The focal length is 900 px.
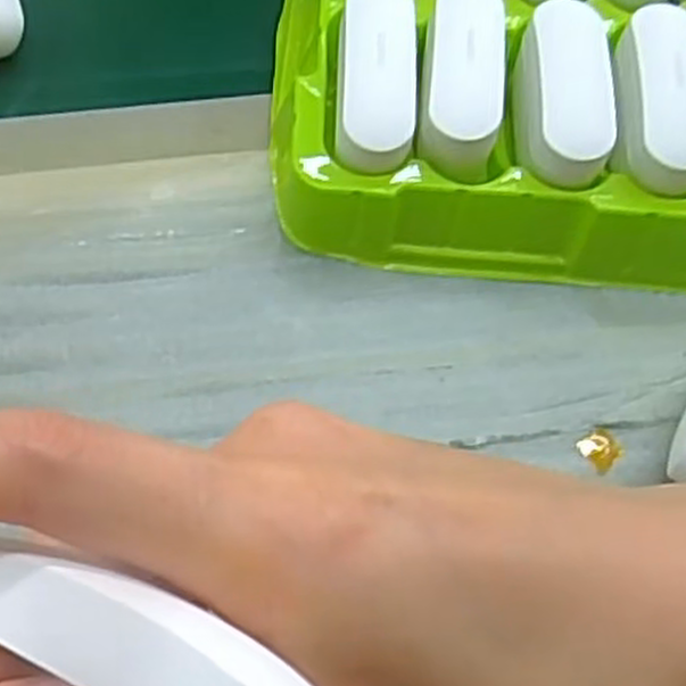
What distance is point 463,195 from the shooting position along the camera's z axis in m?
0.285

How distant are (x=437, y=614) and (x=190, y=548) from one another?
3.5cm

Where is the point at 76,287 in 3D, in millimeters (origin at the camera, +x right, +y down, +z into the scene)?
(-87, -18, 287)

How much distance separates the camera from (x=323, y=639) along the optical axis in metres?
0.121

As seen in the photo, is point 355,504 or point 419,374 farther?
point 419,374

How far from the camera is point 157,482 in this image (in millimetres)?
118

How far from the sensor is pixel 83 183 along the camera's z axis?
305mm

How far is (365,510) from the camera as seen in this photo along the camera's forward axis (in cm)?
12.7

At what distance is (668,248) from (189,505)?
223mm

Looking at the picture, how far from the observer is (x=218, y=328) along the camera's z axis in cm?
28.7

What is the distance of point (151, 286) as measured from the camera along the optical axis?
290 mm

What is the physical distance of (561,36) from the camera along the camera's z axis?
29.5 centimetres

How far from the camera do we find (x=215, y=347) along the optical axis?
0.285 metres

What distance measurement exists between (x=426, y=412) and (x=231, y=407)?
6.0 centimetres

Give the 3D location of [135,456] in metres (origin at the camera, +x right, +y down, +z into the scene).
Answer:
(-0.028, 0.015, 0.119)

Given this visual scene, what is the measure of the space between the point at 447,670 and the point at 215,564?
1.38 inches

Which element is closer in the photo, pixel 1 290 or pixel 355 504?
pixel 355 504

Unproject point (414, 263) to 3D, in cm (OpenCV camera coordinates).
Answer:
(2.3, -2.6, 30.2)

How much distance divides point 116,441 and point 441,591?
0.049 metres

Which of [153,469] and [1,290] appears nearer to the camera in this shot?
[153,469]
